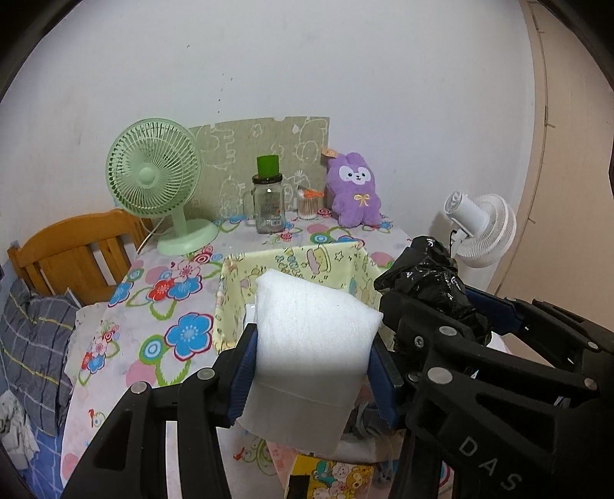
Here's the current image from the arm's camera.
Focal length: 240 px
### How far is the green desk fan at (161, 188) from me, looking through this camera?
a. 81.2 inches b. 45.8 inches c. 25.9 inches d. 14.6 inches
d

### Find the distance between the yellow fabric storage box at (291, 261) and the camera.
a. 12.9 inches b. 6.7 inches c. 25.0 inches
a

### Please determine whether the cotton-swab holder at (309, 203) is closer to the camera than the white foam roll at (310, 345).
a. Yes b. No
b

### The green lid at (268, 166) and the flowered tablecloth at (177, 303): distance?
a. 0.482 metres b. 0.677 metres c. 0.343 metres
c

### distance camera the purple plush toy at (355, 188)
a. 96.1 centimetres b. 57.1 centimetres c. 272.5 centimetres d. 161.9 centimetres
b

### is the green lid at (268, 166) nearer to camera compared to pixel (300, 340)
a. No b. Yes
a

